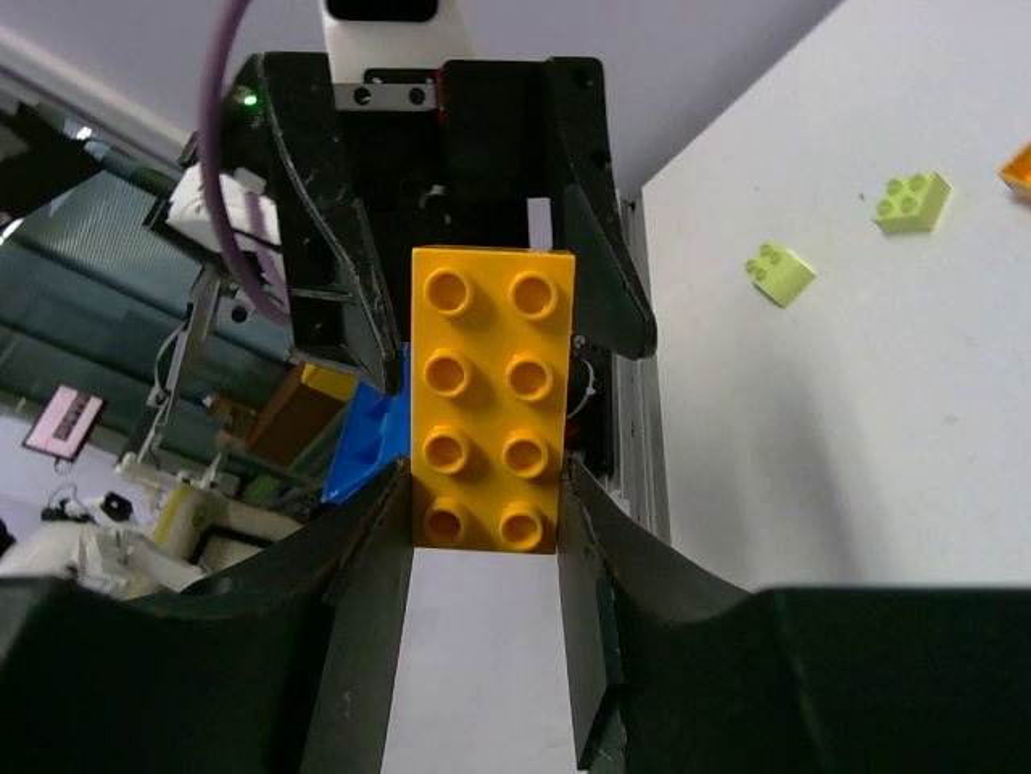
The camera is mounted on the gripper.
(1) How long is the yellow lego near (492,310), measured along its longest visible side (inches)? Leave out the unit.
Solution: 2.4
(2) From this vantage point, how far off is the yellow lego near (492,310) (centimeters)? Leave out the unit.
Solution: 12.4
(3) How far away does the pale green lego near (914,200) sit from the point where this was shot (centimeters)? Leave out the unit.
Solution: 39.5
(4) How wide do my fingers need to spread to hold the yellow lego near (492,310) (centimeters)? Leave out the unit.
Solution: 3.1
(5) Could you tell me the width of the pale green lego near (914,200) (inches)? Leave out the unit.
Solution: 1.4
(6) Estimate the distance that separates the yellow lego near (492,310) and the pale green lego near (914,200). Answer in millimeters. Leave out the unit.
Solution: 389
